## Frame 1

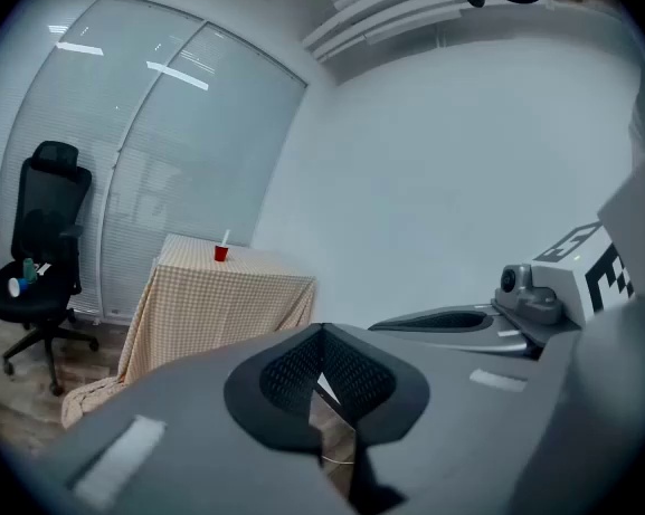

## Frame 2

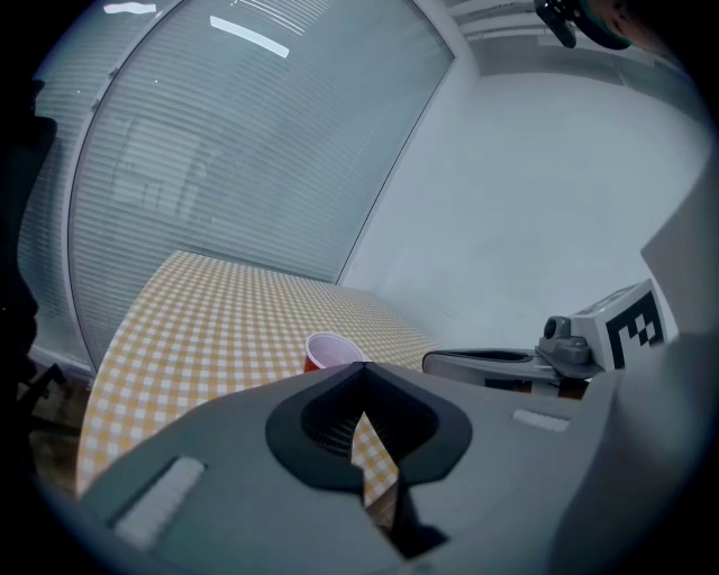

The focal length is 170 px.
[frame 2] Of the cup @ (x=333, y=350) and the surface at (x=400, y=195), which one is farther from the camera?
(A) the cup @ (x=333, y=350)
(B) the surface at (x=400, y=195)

B

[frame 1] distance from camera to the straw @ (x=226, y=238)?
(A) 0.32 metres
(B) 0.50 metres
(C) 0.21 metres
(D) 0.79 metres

D

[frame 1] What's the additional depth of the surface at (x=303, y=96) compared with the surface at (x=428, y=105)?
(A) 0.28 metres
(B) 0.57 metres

B

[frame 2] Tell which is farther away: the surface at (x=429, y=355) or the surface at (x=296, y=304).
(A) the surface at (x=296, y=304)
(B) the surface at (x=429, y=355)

A

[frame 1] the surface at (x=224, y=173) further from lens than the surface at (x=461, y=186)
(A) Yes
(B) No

A

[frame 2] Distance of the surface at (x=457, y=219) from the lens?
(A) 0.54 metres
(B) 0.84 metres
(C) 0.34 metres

A

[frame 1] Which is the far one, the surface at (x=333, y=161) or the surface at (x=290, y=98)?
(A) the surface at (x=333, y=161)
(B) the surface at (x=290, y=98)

B

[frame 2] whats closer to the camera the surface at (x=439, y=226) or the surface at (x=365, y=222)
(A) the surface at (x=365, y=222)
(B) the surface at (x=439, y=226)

B

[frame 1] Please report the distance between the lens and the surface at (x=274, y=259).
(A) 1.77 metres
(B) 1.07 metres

B

